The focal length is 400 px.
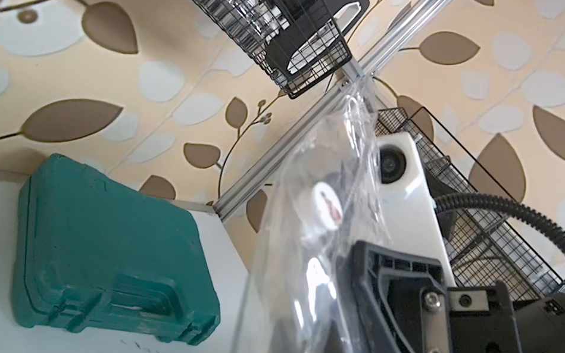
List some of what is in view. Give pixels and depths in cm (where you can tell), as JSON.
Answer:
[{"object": "green case", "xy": [107, 248], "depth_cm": 47.6}, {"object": "round white sticker", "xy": [325, 202]}]

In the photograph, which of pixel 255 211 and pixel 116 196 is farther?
pixel 255 211

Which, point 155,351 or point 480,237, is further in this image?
point 480,237

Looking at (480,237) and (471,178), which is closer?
(480,237)

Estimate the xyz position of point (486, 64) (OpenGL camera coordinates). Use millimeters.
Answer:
(404, 209, -742)

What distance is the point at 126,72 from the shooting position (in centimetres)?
52.6

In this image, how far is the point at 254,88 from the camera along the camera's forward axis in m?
0.703

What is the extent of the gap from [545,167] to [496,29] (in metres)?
0.270

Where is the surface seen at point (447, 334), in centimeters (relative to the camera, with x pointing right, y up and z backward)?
(7.5, -6.5, -18.5)

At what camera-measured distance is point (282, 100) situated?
780 mm

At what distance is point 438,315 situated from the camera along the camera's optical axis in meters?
0.189

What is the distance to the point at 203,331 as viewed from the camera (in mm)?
558

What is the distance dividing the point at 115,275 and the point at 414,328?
0.372 m

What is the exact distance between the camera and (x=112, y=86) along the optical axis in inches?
20.85

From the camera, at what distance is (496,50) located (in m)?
0.736

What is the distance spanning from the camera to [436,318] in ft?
0.617

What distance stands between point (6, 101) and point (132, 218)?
0.193 meters

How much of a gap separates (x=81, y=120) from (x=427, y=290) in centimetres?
50.1
